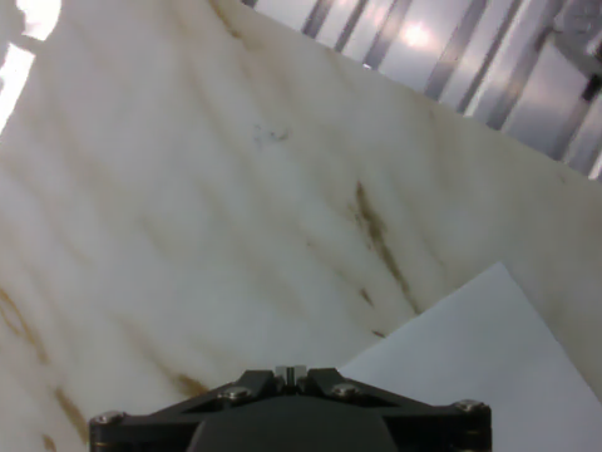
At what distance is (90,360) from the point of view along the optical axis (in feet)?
1.115

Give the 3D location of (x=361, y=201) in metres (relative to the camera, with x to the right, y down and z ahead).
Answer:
(0.036, -0.014, 0.332)

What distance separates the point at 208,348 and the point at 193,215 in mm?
79

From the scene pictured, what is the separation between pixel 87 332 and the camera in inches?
13.35

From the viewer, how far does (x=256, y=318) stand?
1.103 ft

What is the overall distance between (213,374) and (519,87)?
0.807ft

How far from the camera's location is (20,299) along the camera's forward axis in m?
0.340

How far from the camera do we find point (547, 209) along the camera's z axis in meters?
0.329

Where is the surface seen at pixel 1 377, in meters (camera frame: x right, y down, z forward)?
(-0.179, 0.090, 0.342)

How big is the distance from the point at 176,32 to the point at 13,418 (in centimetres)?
25.0

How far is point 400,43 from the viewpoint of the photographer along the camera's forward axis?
0.330 metres

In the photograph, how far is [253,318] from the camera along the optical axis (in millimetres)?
336

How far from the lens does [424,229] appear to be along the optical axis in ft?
1.087

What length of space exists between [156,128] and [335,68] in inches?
4.37

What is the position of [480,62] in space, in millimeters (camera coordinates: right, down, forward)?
(104, -95, 329)

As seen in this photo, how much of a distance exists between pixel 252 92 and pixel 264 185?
5.5 centimetres

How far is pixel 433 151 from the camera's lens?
0.329 m

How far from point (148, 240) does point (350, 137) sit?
0.134 meters
